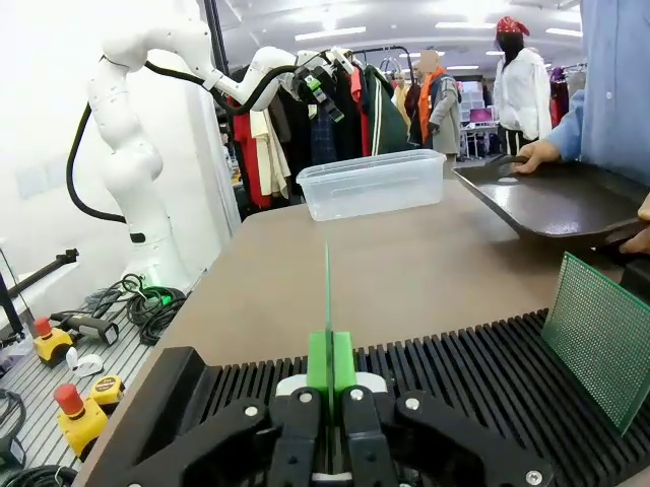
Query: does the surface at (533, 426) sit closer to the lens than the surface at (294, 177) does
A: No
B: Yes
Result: B
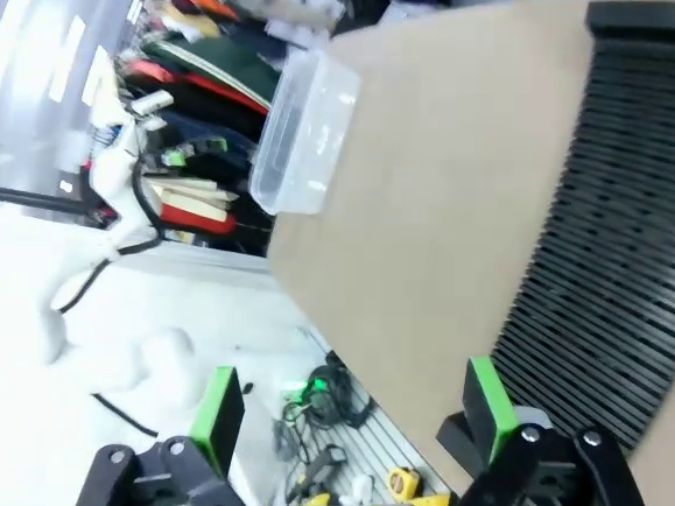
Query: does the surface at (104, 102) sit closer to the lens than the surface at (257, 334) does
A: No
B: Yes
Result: B
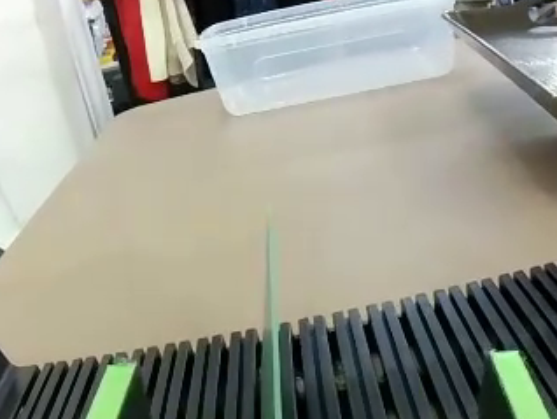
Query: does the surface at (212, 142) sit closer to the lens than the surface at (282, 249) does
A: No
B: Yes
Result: A
